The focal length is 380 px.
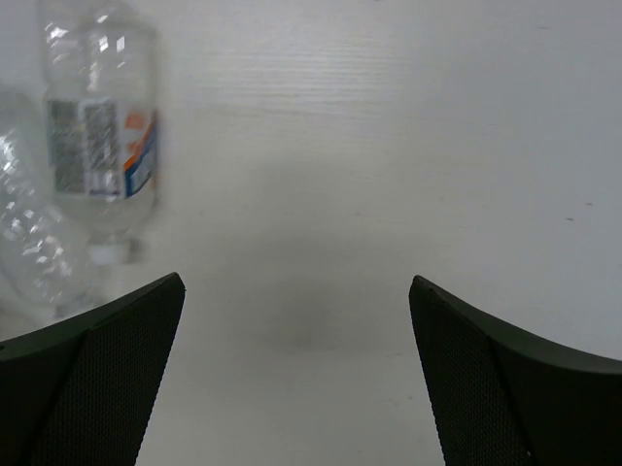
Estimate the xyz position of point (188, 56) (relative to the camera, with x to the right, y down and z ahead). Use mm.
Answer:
(-103, -152, 315)

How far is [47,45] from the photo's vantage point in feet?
1.012

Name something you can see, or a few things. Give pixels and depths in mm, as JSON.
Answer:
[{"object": "labelled bottle", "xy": [101, 146], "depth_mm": 270}]

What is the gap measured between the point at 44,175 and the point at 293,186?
0.219 meters

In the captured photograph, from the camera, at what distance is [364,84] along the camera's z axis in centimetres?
32.6

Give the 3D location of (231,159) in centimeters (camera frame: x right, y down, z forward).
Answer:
(-7.0, -7.0, 33.6)

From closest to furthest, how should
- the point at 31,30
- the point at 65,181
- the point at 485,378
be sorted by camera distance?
1. the point at 485,378
2. the point at 65,181
3. the point at 31,30

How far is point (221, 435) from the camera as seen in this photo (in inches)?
15.64

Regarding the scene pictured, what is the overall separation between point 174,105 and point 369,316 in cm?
26.3

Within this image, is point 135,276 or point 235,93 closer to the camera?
point 235,93

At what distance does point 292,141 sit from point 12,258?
0.279 meters

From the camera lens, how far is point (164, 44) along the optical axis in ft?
1.024

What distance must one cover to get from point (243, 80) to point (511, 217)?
275 millimetres

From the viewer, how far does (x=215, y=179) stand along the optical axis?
0.339 m

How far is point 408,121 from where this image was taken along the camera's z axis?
334 millimetres

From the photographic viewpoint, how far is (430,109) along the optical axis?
33.2cm

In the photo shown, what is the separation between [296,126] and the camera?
0.332 m

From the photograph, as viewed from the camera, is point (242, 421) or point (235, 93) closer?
point (235, 93)
